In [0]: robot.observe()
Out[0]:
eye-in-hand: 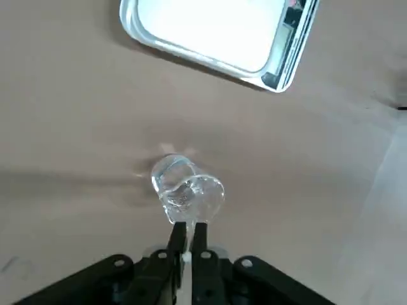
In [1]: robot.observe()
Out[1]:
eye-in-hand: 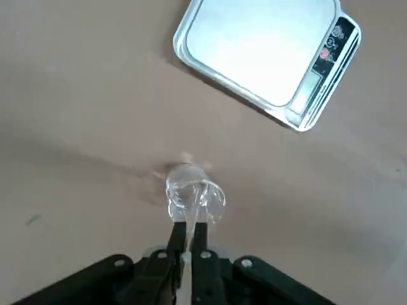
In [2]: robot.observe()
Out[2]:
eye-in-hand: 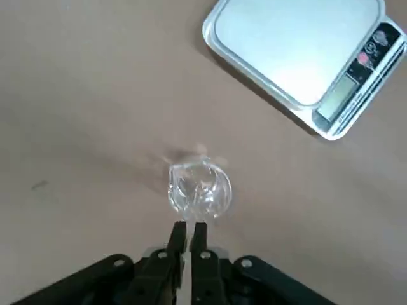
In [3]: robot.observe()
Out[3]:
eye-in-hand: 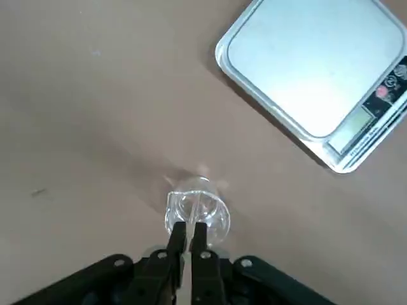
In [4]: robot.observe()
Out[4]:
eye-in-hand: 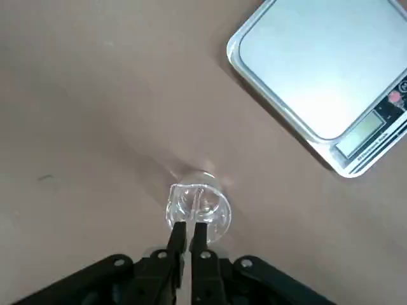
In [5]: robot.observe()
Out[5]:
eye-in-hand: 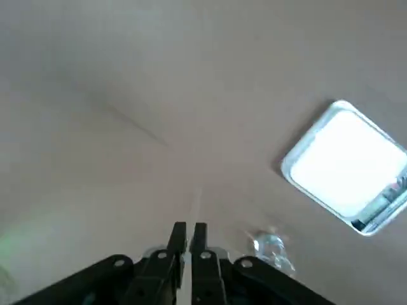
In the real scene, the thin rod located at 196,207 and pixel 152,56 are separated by 269 millimeters, point to point.
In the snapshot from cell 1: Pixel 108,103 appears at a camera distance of 273 millimeters.
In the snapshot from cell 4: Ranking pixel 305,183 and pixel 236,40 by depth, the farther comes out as pixel 305,183.
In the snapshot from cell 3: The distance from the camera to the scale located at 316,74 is 242 millimeters.
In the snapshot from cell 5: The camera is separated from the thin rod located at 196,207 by 453 millimeters.
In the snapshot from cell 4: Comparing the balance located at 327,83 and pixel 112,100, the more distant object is pixel 112,100.
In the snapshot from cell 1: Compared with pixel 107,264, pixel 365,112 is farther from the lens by 255 millimeters.
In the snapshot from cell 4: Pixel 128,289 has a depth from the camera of 80 millimeters.
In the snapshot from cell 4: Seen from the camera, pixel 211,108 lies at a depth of 278 millimeters.
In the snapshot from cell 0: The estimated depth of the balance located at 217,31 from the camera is 225 millimeters.
